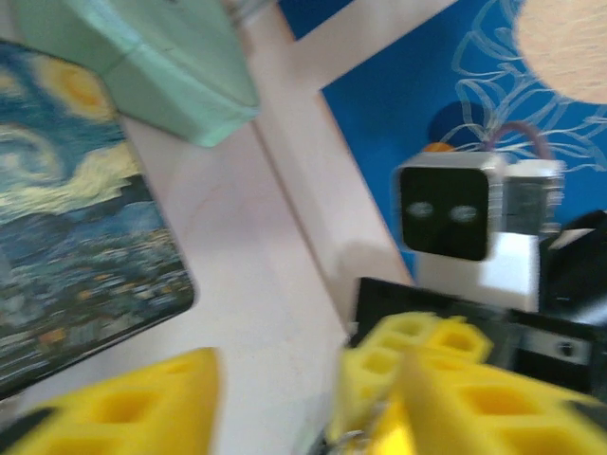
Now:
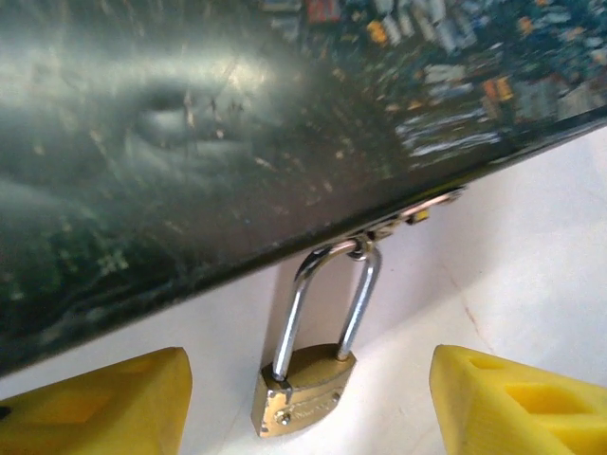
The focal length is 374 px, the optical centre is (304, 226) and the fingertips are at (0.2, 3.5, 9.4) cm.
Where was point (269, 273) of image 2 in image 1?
out of view
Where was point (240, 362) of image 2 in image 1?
out of view
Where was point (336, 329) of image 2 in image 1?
out of view
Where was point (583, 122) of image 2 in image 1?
[120, 336]
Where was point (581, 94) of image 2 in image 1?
[123, 320]
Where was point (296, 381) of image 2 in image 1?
out of view
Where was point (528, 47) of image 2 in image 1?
[84, 306]
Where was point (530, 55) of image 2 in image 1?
[85, 310]
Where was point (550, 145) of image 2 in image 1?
[90, 355]
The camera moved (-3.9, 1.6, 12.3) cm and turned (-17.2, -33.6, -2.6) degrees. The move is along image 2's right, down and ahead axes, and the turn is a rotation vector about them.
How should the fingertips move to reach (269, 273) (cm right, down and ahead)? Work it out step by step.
In image 1: out of view, so can't triangulate
Depth by eye ≈ 13.4 cm
Right of the camera = (x - centre x) · depth / focal length = (269 - 304) · 13.4 / 374 = -1.3 cm
Down from the camera = (y - centre y) · depth / focal length = (273 - 226) · 13.4 / 374 = 1.7 cm
Offset = (right, down, depth) - fingertips = (-1.3, 1.7, 13.4) - (0.2, 3.5, 9.4) = (-1.5, -1.8, 4.0) cm
If I closed now, would that point be between the fingertips? no
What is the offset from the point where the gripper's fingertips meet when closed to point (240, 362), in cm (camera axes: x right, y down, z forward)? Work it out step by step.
In image 1: out of view, so can't triangulate
Depth by eye ≈ 12.2 cm
Right of the camera = (x - centre x) · depth / focal length = (240 - 304) · 12.2 / 374 = -2.1 cm
Down from the camera = (y - centre y) · depth / focal length = (362 - 226) · 12.2 / 374 = 4.4 cm
Offset = (right, down, depth) - fingertips = (-2.1, 4.4, 12.2) - (0.2, 3.5, 9.4) = (-2.3, 0.9, 2.8) cm
If I closed now, would that point be between the fingertips? no
